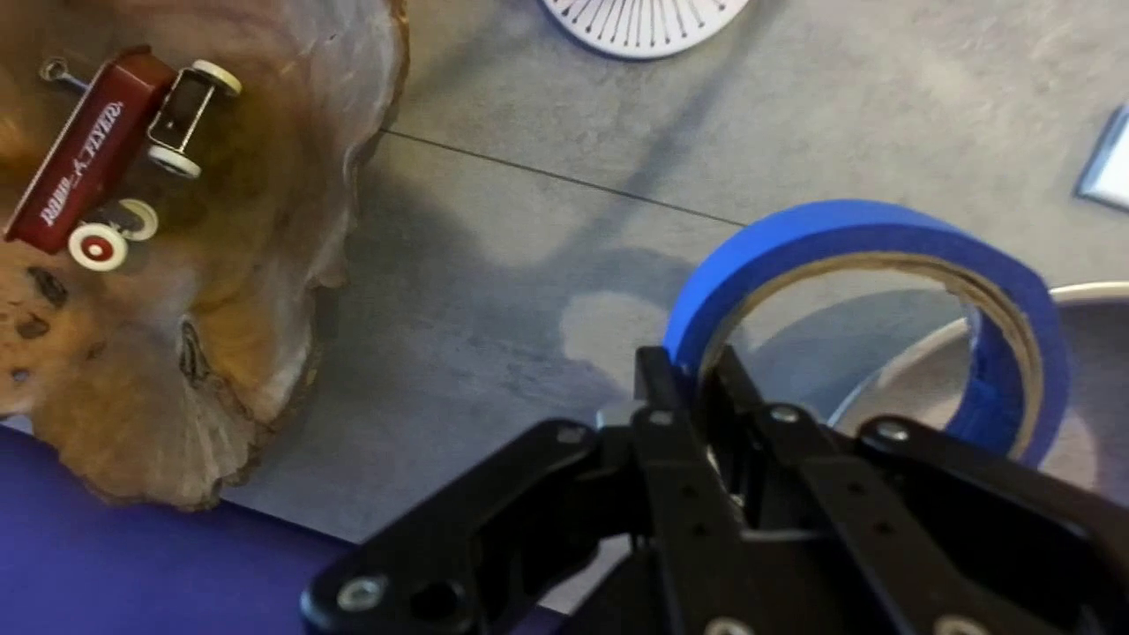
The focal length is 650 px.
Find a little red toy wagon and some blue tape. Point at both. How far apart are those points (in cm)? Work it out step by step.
Little red toy wagon: pixel (143, 102), depth: about 26.6 cm
Blue tape: pixel (825, 230), depth: about 14.1 cm
Offset across the image: about 24.0 cm
Depth offset = 26.6 - 14.1 = 12.5 cm
Total distance = sqrt(offset across the image^2 + depth offset^2) = sqrt(24.0^2 + 12.5^2) = 27.1 cm
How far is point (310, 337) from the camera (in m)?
0.29
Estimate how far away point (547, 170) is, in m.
0.30
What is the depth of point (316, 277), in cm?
28.2
